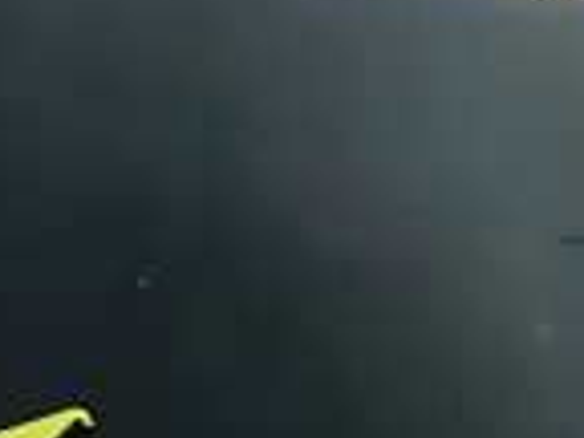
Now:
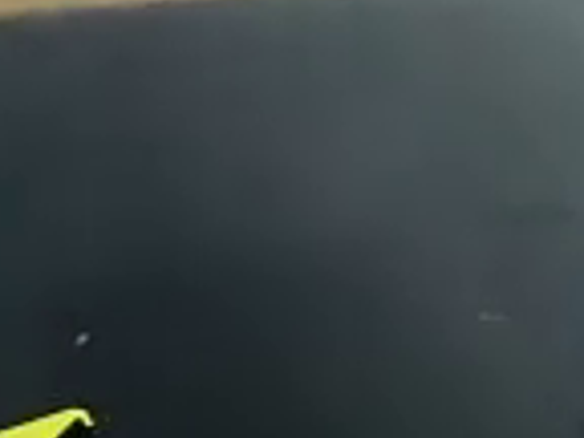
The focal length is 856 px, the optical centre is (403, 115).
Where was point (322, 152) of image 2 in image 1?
[397, 137]
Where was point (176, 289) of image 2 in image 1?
[237, 249]
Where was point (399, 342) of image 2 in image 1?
[449, 338]
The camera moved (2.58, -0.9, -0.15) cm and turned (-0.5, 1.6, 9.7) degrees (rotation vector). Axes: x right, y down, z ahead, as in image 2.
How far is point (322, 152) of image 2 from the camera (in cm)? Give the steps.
Match in image 1: (397, 137)
Lens distortion: small
Without the rotation = (397, 137) rotated by (0.5, -1.6, -9.7) degrees = (376, 132)
Parallax in x = 376 − 322 = 54 px
Pixels from centre = 376 − 403 = -27 px
Depth = (focal length × move right − pixels from centre × move ahead) ÷ parallax = (856 × 2.58 − (-27) × (-0.15)) ÷ 54 = (2208.48 − 4.05) ÷ 54 = 2204.43 ÷ 54 = 40.8 cm
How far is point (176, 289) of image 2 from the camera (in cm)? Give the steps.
Match in image 1: (237, 249)
Lens distortion: too large to triangulate
Depth by eye ≈ 32.9 cm
